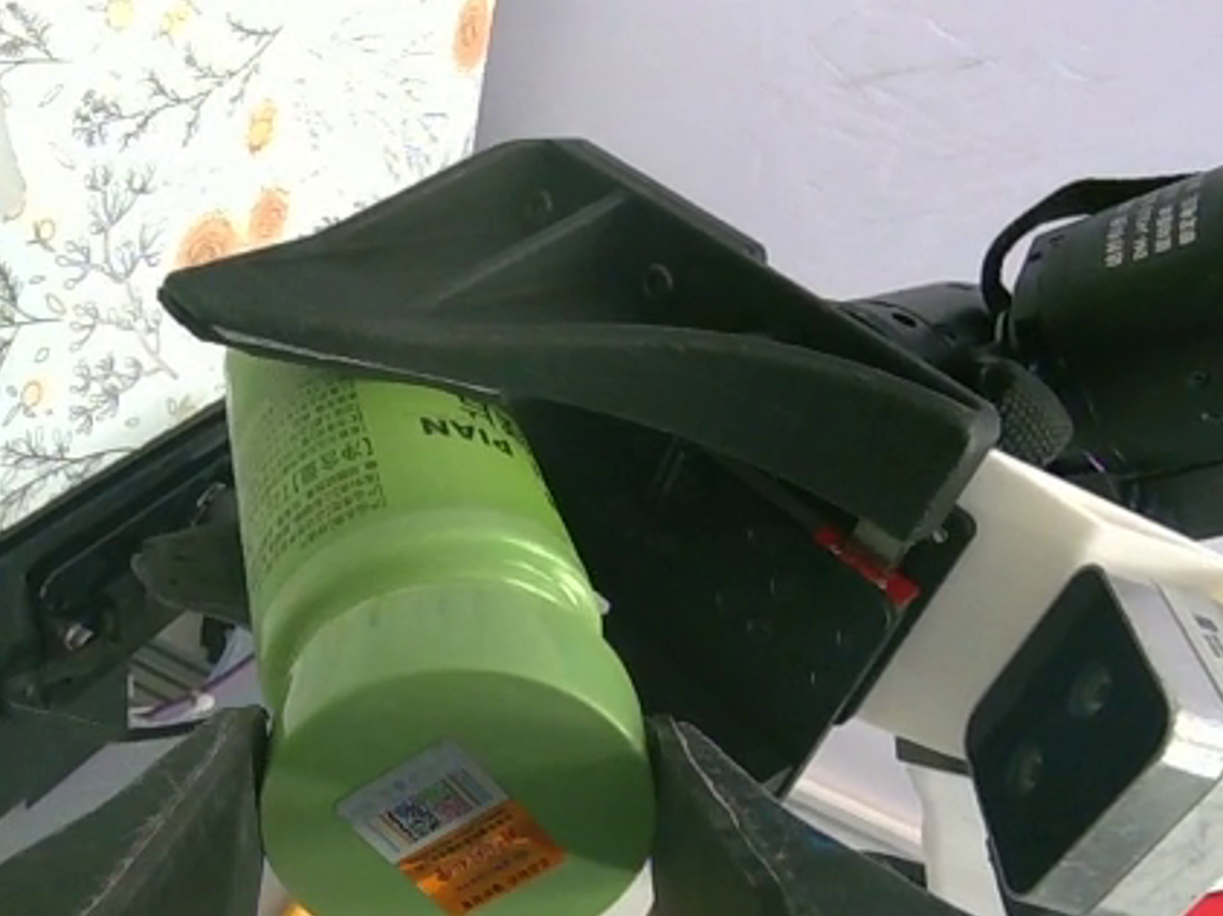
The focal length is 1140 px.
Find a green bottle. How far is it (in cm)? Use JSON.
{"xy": [456, 787], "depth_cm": 13.5}
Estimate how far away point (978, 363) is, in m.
0.233
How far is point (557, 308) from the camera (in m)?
0.190
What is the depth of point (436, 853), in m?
0.140
